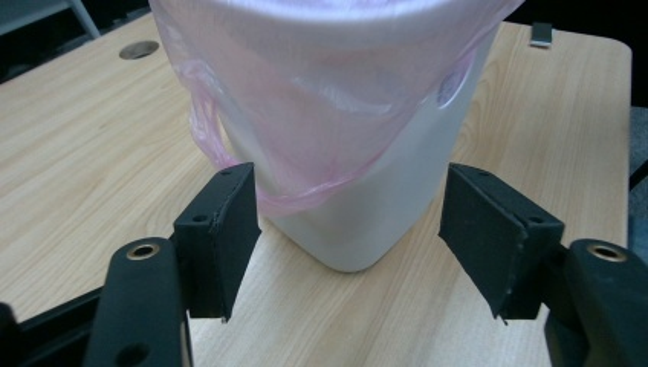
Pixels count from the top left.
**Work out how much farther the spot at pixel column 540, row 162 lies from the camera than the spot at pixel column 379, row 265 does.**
The spot at pixel column 540, row 162 sits 4.9 cm further back.

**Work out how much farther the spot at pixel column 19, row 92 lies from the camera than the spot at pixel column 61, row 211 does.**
The spot at pixel column 19, row 92 sits 11.9 cm further back.

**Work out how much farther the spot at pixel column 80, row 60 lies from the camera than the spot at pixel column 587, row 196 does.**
The spot at pixel column 80, row 60 sits 17.9 cm further back.

